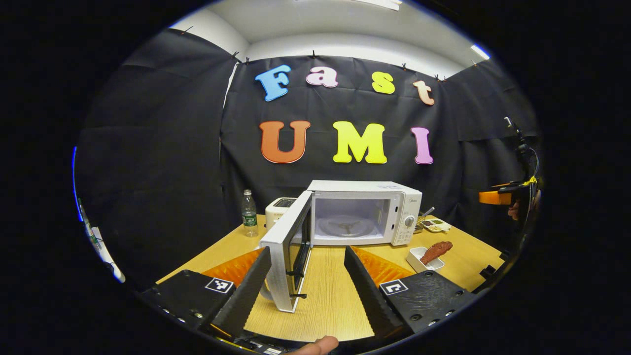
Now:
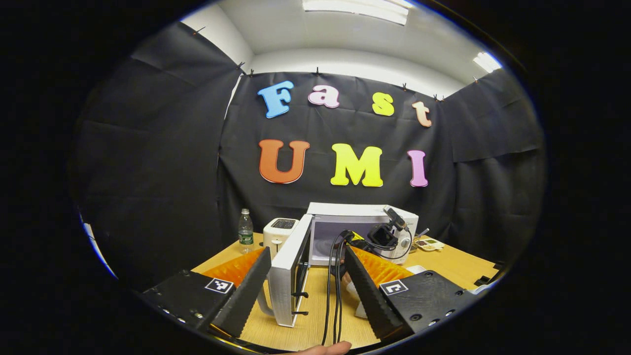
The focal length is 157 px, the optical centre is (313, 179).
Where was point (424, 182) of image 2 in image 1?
[429, 160]
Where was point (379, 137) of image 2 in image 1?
[381, 114]
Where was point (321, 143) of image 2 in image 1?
[322, 122]
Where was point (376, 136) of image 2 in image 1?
[378, 114]
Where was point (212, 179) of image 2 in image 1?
[215, 165]
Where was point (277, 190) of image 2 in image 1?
[280, 170]
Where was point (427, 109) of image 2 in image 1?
[428, 88]
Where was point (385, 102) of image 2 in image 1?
[385, 80]
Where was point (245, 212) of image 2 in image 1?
[247, 193]
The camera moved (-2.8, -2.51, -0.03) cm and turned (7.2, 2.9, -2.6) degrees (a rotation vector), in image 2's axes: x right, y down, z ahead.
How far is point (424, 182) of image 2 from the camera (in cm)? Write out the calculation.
In image 1: (429, 160)
Lens distortion: too large to triangulate
Depth ≈ 92.1 cm
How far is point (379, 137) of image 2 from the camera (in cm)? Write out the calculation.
In image 1: (381, 114)
Lens distortion: too large to triangulate
Depth ≈ 98.7 cm
